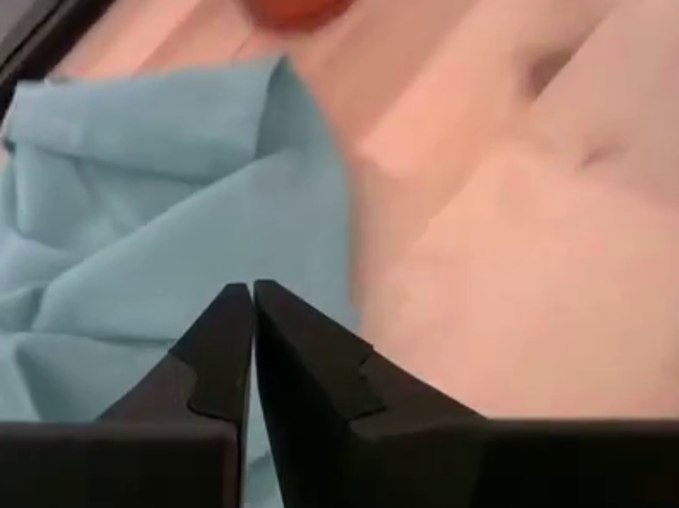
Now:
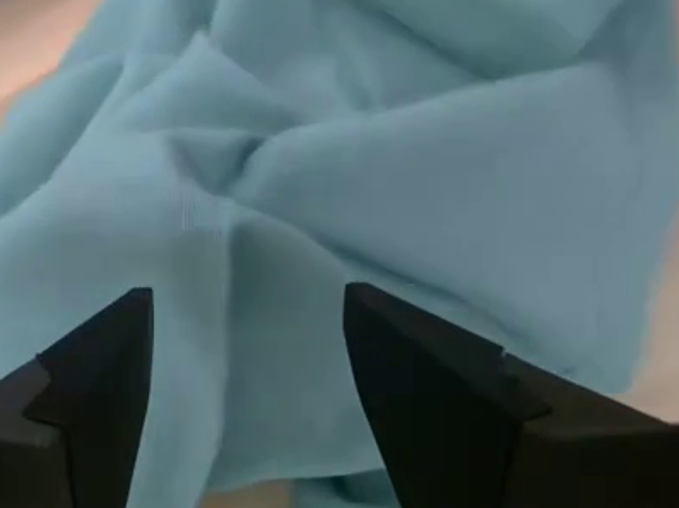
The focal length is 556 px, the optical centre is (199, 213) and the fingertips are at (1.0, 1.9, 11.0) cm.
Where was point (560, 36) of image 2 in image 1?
[236, 147]
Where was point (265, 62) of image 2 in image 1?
[61, 233]
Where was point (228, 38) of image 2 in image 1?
[29, 227]
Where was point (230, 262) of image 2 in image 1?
[21, 374]
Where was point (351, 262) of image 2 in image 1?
[128, 344]
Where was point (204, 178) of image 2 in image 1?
[6, 325]
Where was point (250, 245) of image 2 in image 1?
[28, 358]
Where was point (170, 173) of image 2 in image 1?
out of view
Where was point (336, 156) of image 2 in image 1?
[97, 276]
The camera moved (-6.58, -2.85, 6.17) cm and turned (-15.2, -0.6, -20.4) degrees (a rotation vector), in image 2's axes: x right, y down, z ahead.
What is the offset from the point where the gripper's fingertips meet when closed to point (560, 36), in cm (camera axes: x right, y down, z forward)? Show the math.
Match in image 1: (236, 147)
Lens distortion: small
Corrected for the turn = (236, 147) rotated by (15.2, 0.6, 20.4) degrees = (294, 12)
Disparity in x = 294 - 560 = -266 px
Pixels from centre = 294 - 199 = 95 px
Depth = (focal length * move right - pixels from centre * move ahead) / disparity = (556 * (-6.58) - 95 * 6.17) / (-266) = (-3658.48 - 586.15) / (-266) = -4244.63 / (-266) = 16.0 cm
Right of the camera ~ 10.5 cm
Down from the camera ~ -5.2 cm
From the fingertips = (right, down, depth) - fingertips = (10.5, -5.2, 16.0) - (1.0, 1.9, 11.0) = (9.5, -7.1, 5.0) cm
Between the fingers? no
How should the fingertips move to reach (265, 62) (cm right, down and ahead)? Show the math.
Match in image 1: (61, 233)
Lens distortion: small
Corrected for the turn = (61, 233) rotated by (15.2, 0.6, 20.4) degrees = (90, 36)
Disparity in x = 90 - 265 = -175 px
Pixels from centre = 90 - 199 = -109 px
Depth = (focal length * move right - pixels from centre * move ahead) / disparity = (556 * (-6.58) - (-109) * 6.17) / (-175) = (-3658.48 - (-672.53)) / (-175) = -2985.95 / (-175) = 17.1 cm
Right of the camera = (x - centre x) * depth / focal length = (265 - 199) * 17.1 / 556 = 2.0 cm
Down from the camera = (y - centre y) * depth / focal length = (62 - 213) * 17.1 / 556 = -4.6 cm
From the fingertips = (right, down, depth) - fingertips = (2.0, -4.6, 17.1) - (1.0, 1.9, 11.0) = (1.0, -6.5, 6.1) cm
Between the fingers? no
